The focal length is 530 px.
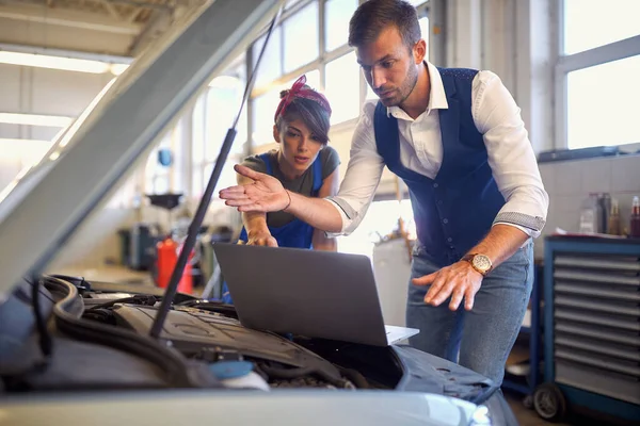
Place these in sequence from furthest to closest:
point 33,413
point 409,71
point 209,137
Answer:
1. point 209,137
2. point 409,71
3. point 33,413

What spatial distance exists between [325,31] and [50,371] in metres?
3.18

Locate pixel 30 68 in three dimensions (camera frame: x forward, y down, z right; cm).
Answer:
(245, -66, -133)

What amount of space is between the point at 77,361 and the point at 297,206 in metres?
0.78

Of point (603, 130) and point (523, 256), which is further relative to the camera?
point (603, 130)

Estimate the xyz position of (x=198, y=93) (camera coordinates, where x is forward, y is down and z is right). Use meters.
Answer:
(0.70, -0.16, -0.16)

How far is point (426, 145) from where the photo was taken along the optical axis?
4.90ft

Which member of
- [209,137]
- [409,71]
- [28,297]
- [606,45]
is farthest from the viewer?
[209,137]

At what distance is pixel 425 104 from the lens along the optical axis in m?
1.49

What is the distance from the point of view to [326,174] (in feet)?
5.74

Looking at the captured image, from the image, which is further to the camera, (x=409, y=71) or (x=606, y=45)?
(x=606, y=45)

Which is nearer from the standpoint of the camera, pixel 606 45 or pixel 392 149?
pixel 392 149

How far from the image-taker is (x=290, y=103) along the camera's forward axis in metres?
1.67

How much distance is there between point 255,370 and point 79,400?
0.31m

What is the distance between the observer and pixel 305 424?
23.0 inches

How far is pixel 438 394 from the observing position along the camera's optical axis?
2.53 feet

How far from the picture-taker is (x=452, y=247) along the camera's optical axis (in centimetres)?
157

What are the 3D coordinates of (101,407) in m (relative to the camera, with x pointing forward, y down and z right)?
(0.51, 0.19, -0.21)

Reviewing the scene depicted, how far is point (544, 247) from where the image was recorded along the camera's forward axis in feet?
9.13

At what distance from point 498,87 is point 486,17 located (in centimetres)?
241

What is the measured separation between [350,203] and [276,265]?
2.10ft

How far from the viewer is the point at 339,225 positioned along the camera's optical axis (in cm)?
147

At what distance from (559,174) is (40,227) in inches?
120
